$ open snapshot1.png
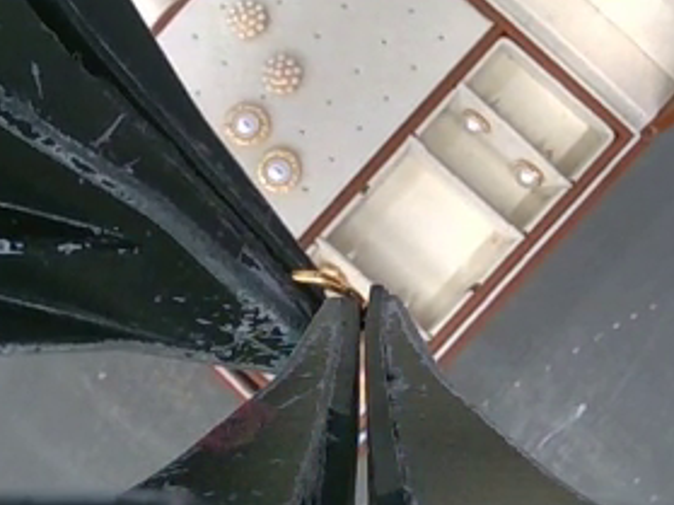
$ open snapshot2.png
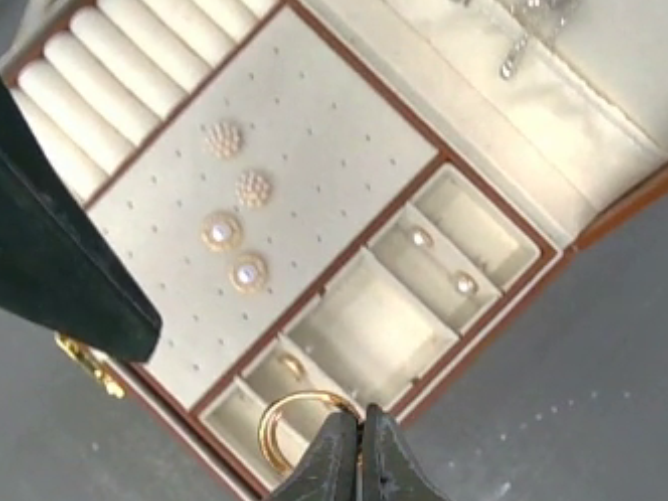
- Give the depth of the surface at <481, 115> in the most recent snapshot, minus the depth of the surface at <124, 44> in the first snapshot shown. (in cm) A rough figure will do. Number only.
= 20
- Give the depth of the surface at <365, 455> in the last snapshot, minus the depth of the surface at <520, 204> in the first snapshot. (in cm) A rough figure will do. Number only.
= -22
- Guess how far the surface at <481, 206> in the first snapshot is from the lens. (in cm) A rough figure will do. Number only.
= 34
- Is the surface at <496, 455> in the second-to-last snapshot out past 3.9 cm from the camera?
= Yes
